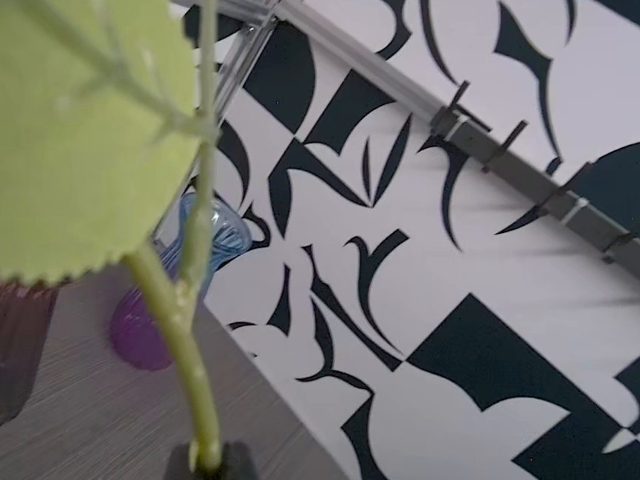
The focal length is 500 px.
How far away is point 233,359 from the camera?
0.795 m

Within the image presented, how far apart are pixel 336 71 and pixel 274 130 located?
13.2 cm

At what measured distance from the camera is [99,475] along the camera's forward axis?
0.520m

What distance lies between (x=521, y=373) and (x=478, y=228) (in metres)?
0.180

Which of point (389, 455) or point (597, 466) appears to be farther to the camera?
point (389, 455)

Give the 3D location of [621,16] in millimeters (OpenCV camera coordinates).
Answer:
(328, -241, 635)

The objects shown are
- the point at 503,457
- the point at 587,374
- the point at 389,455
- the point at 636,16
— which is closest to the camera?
the point at 636,16

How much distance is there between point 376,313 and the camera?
2.613ft

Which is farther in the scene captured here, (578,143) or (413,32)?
(413,32)

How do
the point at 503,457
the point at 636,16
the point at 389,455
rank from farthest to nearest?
the point at 389,455 → the point at 503,457 → the point at 636,16

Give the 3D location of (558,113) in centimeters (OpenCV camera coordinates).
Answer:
(27.6, -14.7, 67.2)

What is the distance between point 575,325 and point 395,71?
0.369m

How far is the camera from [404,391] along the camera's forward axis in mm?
797

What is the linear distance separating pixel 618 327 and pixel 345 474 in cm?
38.8

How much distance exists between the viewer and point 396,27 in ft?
2.379

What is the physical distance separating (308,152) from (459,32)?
25.8cm

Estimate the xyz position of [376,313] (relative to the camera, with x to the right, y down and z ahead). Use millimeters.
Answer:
(74, 99, 798)

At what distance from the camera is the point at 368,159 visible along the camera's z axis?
0.767 meters

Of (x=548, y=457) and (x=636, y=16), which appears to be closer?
(x=636, y=16)

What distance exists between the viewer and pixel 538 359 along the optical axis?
0.723 metres

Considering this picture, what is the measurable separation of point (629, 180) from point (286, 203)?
43.5 cm

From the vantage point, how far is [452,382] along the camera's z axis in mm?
769

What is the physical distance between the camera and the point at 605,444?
71.0cm
